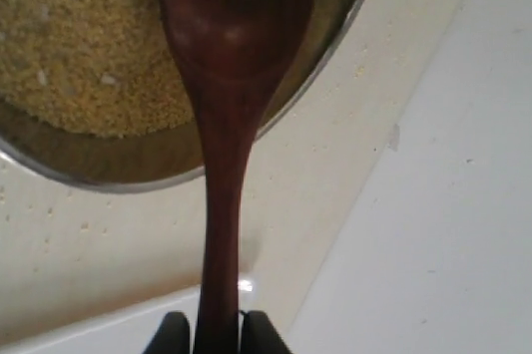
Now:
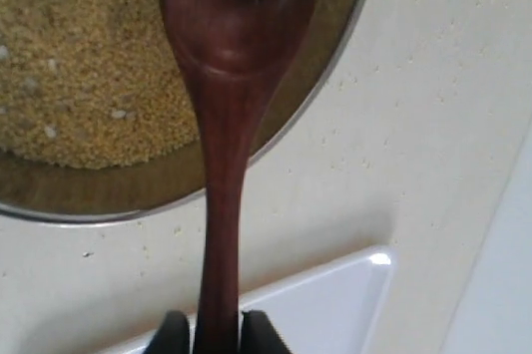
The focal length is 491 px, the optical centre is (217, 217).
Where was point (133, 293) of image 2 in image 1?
[19, 291]
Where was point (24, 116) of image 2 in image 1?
[22, 52]
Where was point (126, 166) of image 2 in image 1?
[101, 137]
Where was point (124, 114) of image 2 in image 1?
[113, 81]
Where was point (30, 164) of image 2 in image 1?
[10, 108]
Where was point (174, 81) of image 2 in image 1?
[163, 63]
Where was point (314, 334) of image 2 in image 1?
out of view
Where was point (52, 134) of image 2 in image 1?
[43, 81]
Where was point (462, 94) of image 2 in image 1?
[330, 149]
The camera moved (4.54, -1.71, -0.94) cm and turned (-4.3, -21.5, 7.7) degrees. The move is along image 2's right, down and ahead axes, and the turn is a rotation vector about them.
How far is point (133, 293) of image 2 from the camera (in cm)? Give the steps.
Match in image 1: (19, 291)
Lens distortion: small
Corrected for the turn = (19, 291) rotated by (4.3, 21.5, -7.7) degrees = (222, 261)
Disparity in x = 222 - 133 = 89 px
Pixels from centre = 222 - 217 = 5 px
Depth = (focal length · move right - pixels from centre · move ahead) / disparity = (491 · 4.54 - 5 · (-0.94)) / 89 = (2229.14 - (-4.7)) / 89 = 2233.84 / 89 = 25.1 cm
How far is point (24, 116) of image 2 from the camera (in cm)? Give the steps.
Match in image 1: (22, 52)
Lens distortion: small
Corrected for the turn = (22, 52) rotated by (4.3, 21.5, -7.7) degrees = (192, 39)
Disparity in x = 192 - 24 = 168 px
Pixels from centre = 192 - 217 = -25 px
Depth = (focal length · move right - pixels from centre · move ahead) / disparity = (491 · 4.54 - (-25) · (-0.94)) / 168 = (2229.14 - 23.5) / 168 = 2205.64 / 168 = 13.1 cm
